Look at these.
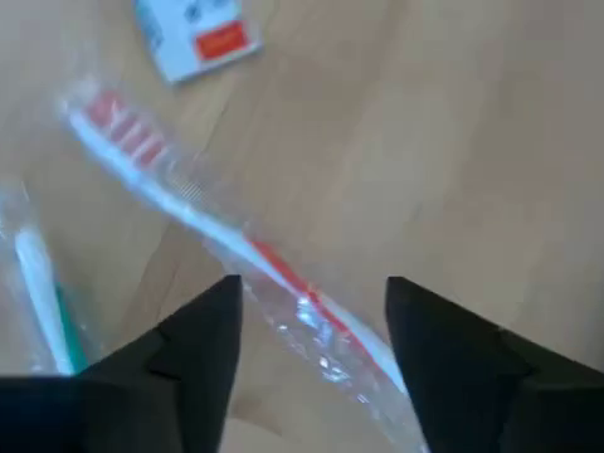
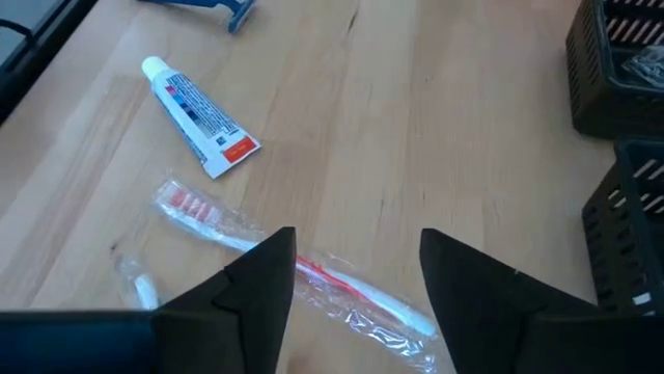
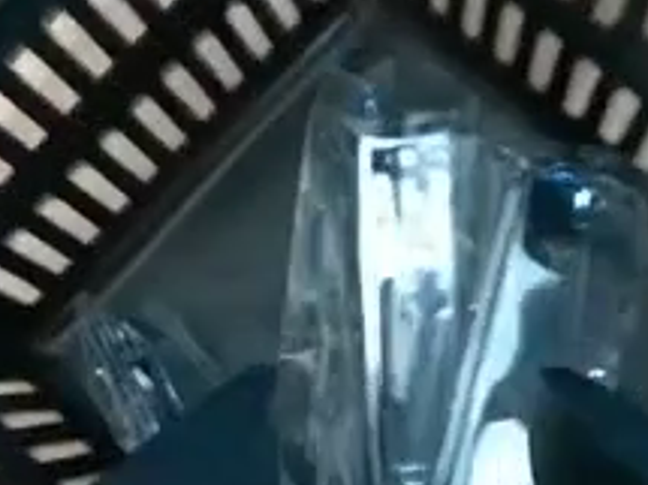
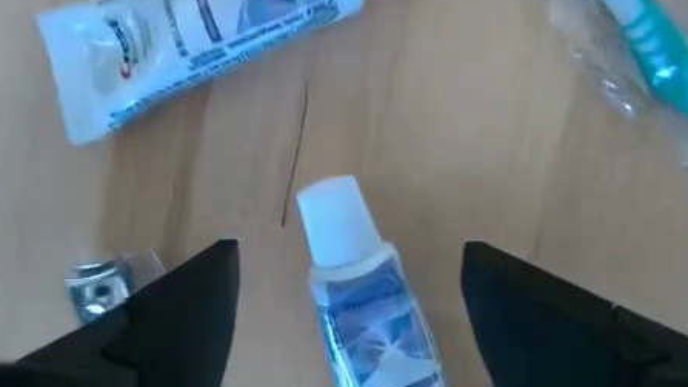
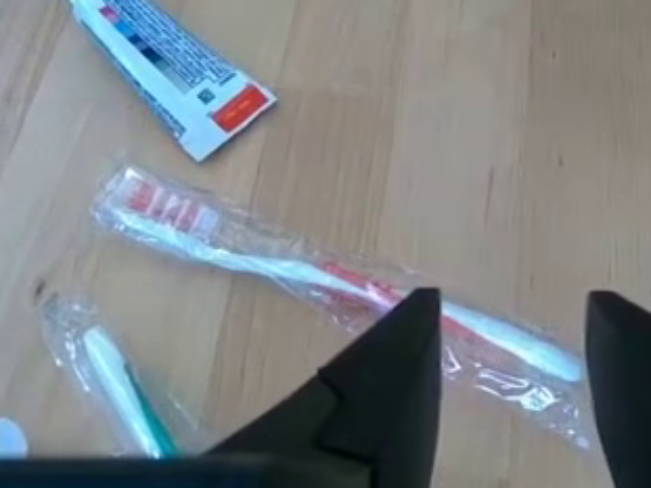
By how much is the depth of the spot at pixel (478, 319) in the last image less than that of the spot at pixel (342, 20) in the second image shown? 2.8 in
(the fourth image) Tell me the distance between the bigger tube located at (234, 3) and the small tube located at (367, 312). about 3.1 in
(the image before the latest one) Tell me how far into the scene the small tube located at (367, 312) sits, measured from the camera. about 4.7 in
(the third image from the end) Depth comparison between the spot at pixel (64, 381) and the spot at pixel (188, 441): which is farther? the spot at pixel (64, 381)
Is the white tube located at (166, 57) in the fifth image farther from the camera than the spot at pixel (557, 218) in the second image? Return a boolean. true
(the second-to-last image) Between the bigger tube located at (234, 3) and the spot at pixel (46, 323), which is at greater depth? the spot at pixel (46, 323)
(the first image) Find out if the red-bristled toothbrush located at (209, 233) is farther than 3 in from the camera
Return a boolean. true
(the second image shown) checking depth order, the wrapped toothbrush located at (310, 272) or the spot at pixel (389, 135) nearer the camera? the wrapped toothbrush located at (310, 272)
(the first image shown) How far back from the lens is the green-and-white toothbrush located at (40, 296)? about 4.7 in
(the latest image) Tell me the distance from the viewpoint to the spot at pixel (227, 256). about 8.9 in
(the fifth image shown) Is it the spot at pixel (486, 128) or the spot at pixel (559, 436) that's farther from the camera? the spot at pixel (486, 128)
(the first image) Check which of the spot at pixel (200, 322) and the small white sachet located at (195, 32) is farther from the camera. the small white sachet located at (195, 32)
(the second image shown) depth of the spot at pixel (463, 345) about 3.1 in
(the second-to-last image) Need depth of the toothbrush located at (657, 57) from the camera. about 4.7 in
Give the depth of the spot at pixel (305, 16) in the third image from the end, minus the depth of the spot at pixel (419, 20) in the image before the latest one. 1.3 in
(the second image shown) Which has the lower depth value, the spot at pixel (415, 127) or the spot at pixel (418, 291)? the spot at pixel (418, 291)
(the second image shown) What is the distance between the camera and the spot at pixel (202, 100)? about 8.7 in
